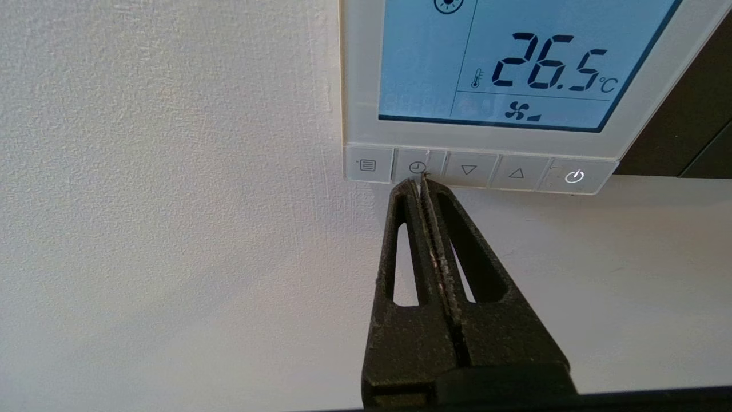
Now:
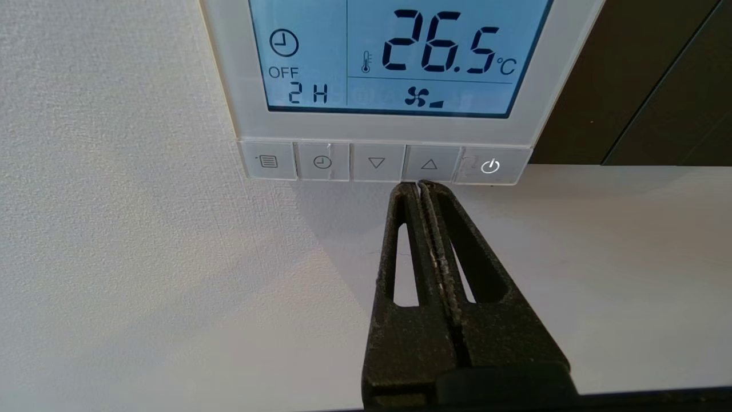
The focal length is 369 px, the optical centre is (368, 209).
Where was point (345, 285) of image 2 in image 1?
[404, 283]
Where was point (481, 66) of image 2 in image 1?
[583, 84]
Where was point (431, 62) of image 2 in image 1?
[537, 79]
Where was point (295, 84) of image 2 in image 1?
[406, 96]
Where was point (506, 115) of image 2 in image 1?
[599, 130]
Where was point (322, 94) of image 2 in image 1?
[430, 105]
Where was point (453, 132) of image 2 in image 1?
[544, 143]
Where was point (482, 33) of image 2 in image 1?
[591, 55]
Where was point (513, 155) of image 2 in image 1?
[598, 166]
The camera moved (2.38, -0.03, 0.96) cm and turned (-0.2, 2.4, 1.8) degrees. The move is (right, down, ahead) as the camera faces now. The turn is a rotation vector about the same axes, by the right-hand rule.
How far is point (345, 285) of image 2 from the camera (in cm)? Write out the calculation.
In image 1: (404, 283)
Lens distortion: small
Without the rotation = (404, 283) rotated by (0.2, -2.4, -1.8) degrees = (391, 280)
Disparity in x = 391 - 345 = 46 px
Pixels from centre = 391 - 368 = 23 px
Depth = (focal length * move right - pixels from centre * move ahead) / disparity = (369 * 2.38 - 23 * 0.96) / 46 = (878.22 - 22.08) / 46 = 856.14 / 46 = 18.6 cm
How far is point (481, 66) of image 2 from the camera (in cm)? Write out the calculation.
In image 1: (583, 84)
Lens distortion: small
Without the rotation = (583, 84) rotated by (0.2, -2.4, -1.8) degrees = (559, 79)
Disparity in x = 559 - 481 = 78 px
Pixels from centre = 559 - 368 = 191 px
Depth = (focal length * move right - pixels from centre * move ahead) / disparity = (369 * 2.38 - 191 * 0.96) / 78 = (878.22 - 183.36) / 78 = 694.86 / 78 = 8.9 cm
